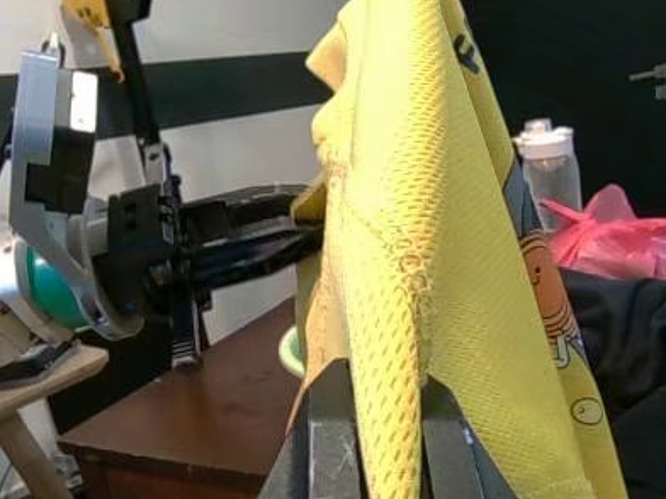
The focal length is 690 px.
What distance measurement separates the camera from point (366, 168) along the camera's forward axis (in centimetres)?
10.5

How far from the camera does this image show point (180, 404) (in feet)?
2.603

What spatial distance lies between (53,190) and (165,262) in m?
0.066

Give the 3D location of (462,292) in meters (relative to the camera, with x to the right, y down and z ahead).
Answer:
(0.024, 0.008, 0.126)

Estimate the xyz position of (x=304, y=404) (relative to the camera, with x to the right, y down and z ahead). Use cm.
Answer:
(-0.3, 1.9, 8.3)

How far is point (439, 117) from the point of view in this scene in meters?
0.113

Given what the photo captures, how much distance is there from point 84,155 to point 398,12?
6.06 inches

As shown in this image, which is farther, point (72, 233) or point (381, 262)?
point (72, 233)

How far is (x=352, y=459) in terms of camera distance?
7.5cm

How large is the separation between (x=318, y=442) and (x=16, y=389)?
0.927 meters

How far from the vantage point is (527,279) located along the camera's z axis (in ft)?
0.468

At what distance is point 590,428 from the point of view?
158mm

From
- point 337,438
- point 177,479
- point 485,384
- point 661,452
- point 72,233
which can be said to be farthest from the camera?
point 177,479

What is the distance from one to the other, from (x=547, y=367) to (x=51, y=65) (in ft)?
0.640

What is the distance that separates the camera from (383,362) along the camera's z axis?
81mm

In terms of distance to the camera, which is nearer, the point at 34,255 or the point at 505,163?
the point at 505,163

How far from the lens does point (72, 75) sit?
0.242 m

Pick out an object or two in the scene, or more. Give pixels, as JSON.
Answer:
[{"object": "cloth", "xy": [435, 335]}]
